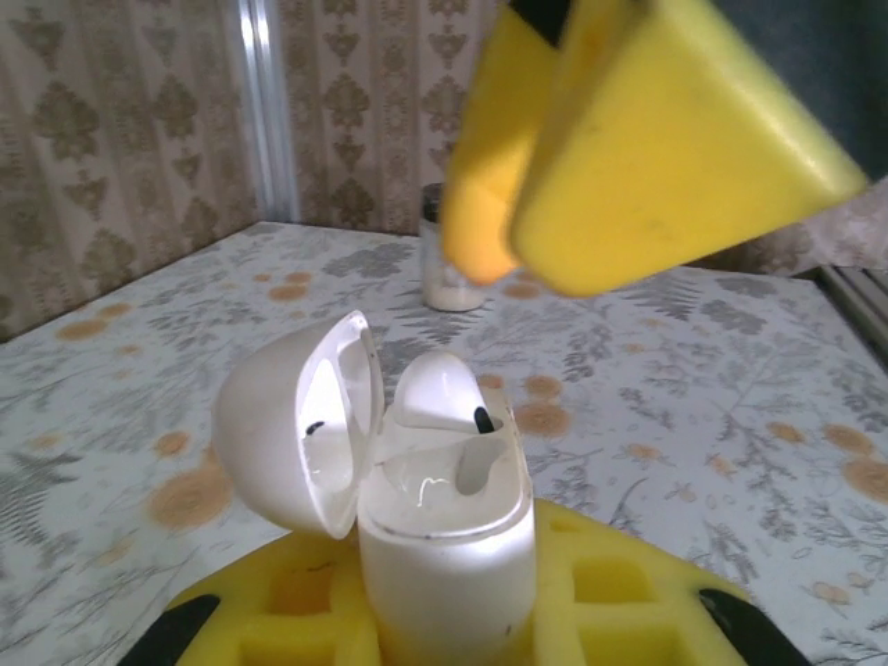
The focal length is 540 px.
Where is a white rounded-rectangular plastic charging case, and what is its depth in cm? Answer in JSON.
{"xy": [430, 475], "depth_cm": 6.6}
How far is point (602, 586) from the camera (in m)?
0.07
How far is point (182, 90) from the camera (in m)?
0.62
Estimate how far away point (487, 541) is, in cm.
5.3
